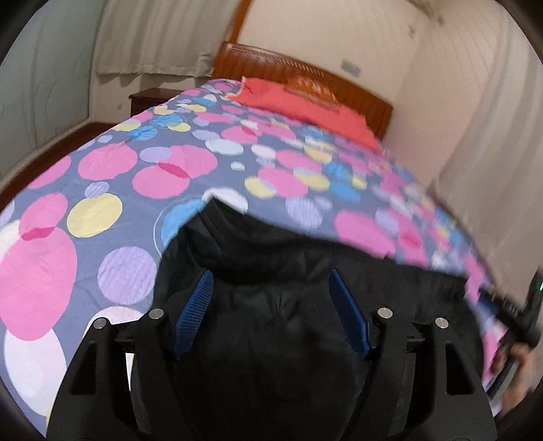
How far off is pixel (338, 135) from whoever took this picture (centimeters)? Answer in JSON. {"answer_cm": 107.1}
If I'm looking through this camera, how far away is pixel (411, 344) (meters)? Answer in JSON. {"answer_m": 0.056}
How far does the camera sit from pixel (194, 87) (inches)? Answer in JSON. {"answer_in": 53.3}
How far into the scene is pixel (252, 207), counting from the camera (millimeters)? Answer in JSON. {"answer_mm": 367}
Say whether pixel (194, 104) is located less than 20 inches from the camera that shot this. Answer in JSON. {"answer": false}
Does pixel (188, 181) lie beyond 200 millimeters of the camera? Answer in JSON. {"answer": true}
